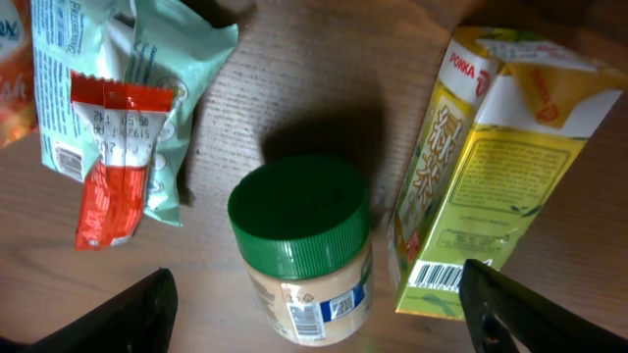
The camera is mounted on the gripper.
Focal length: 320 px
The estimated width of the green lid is 0.058 m.
